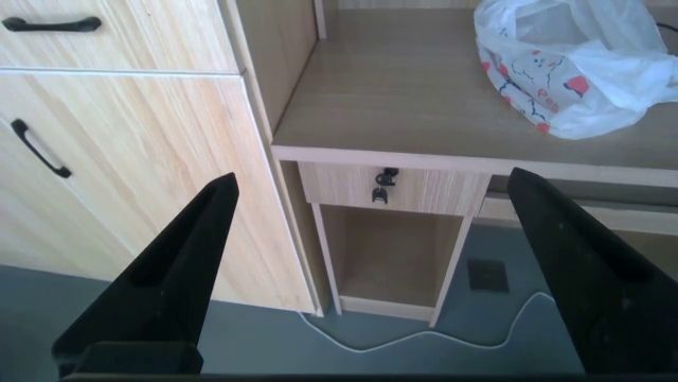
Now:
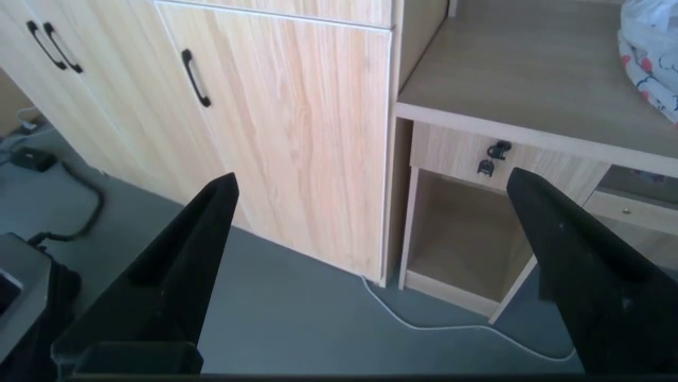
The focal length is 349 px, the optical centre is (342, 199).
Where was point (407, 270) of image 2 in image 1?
[340, 296]
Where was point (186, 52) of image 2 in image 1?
[18, 122]
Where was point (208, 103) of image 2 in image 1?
[67, 173]
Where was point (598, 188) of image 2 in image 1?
[487, 195]
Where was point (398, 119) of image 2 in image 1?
[281, 161]
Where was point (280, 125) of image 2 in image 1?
[158, 184]
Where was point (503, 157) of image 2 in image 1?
[393, 183]
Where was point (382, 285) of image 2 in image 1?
[320, 315]
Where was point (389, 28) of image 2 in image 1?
[238, 73]
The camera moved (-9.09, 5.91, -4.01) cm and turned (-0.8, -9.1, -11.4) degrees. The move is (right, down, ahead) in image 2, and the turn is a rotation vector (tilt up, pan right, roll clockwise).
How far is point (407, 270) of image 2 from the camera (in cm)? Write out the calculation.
Match in image 1: (340, 296)
Lens distortion: small
Without the rotation = (340, 296) rotated by (0.8, 9.1, 11.4) degrees = (377, 295)
Disparity in x = 377 - 407 = -30 px
Pixels from centre = 377 - 342 = 35 px
Depth = (focal length · move right - pixels from centre · move ahead) / disparity = (349 · (-9.09) - 35 · (-4.01)) / (-30) = (-3172.41 - (-140.35)) / (-30) = -3032.06 / (-30) = 101.1 cm
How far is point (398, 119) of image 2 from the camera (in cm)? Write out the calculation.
Match in image 1: (281, 161)
Lens distortion: small
Without the rotation = (281, 161) rotated by (0.8, 9.1, 11.4) degrees = (346, 151)
Disparity in x = 346 - 398 = -52 px
Pixels from centre = 346 - 342 = 4 px
Depth = (focal length · move right - pixels from centre · move ahead) / disparity = (349 · (-9.09) - 4 · (-4.01)) / (-52) = (-3172.41 - (-16.04)) / (-52) = -3156.37 / (-52) = 60.7 cm
